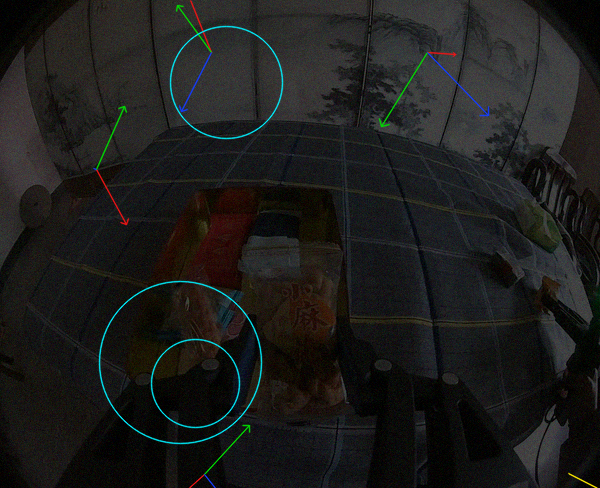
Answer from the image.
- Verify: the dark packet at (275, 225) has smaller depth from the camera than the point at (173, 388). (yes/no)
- No.
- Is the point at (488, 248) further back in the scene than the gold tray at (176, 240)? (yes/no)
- Yes.
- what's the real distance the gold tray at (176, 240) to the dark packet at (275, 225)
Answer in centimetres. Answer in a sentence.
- Taking depth into account, the gold tray at (176, 240) and the dark packet at (275, 225) are 11.4 centimetres apart.
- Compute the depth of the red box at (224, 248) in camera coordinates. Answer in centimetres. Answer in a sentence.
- The z-distance from the camera to the red box at (224, 248) is 25.1 centimetres.
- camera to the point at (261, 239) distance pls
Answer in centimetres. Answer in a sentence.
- Relative to the camera, the point at (261, 239) sits at a depth of 23.2 centimetres.
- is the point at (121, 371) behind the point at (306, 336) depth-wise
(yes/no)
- Yes.
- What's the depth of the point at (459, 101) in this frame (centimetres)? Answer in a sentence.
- The z-distance from the camera to the point at (459, 101) is 72.8 centimetres.
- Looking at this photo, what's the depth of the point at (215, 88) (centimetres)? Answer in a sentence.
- The z-distance from the camera to the point at (215, 88) is 82.9 centimetres.
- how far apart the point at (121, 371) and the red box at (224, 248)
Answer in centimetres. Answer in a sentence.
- Going straight from the point at (121, 371) to the red box at (224, 248) covers 18.5 centimetres.
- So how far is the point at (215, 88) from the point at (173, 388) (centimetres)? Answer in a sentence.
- The real-world distance between the point at (215, 88) and the point at (173, 388) is approximately 120.9 centimetres.
